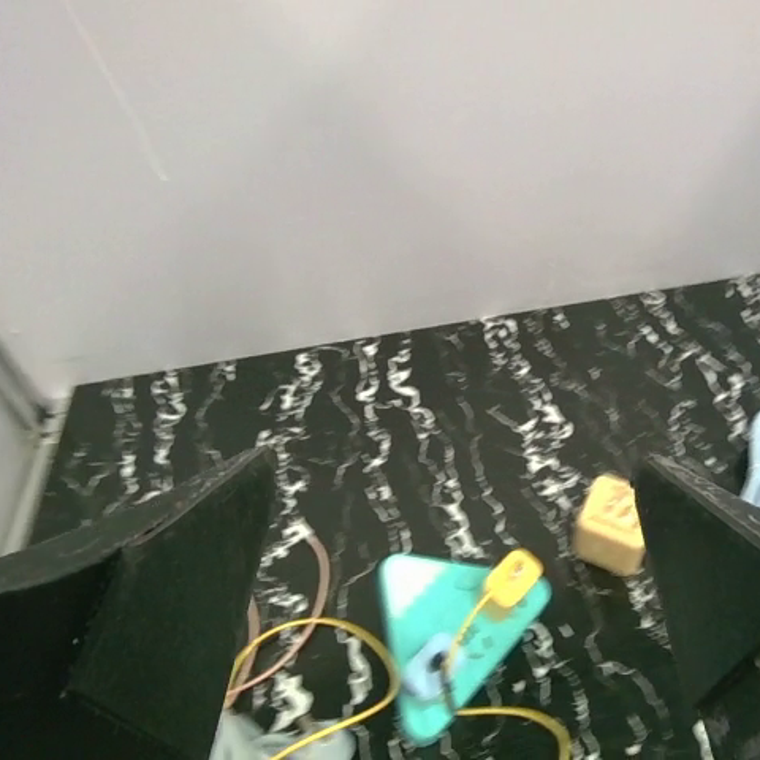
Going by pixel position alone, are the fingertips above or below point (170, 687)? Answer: above
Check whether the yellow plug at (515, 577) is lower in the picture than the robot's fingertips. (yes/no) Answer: yes
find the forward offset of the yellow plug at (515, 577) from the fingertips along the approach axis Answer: 4.1 inches
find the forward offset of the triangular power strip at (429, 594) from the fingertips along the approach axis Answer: 4.2 inches
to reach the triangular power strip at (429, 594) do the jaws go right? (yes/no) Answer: no
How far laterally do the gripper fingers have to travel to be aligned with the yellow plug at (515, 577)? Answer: right 1.5 inches
